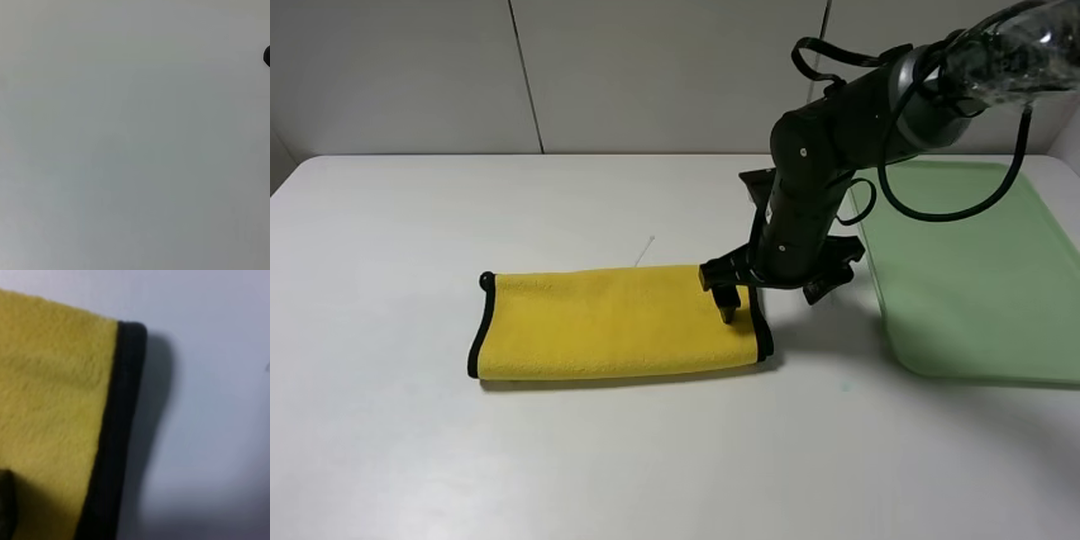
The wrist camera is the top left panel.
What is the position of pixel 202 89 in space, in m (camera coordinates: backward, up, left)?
(-0.430, 0.038, -0.057)

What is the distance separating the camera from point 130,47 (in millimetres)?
452

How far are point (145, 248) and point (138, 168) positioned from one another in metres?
0.064

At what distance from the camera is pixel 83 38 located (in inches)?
17.95

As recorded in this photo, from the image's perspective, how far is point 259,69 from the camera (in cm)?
44.6

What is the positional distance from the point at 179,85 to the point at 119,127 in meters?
0.068

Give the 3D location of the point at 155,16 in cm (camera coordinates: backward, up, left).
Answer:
(-47.8, 11.1, -2.0)

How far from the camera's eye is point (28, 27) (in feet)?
1.510

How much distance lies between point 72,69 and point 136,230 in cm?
15.7

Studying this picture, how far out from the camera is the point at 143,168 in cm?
38.1

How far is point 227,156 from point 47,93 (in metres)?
0.154

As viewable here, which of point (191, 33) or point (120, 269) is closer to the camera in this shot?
point (120, 269)

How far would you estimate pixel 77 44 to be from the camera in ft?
1.478

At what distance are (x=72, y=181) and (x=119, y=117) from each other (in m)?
0.069

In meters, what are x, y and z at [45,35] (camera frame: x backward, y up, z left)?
(-0.456, 0.089, 0.080)

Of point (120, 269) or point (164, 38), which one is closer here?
point (120, 269)

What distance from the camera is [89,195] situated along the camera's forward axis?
366 mm

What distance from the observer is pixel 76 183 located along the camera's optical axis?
371mm

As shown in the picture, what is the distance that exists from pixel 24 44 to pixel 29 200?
15.6 cm

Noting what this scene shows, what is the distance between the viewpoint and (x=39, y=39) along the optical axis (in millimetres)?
452
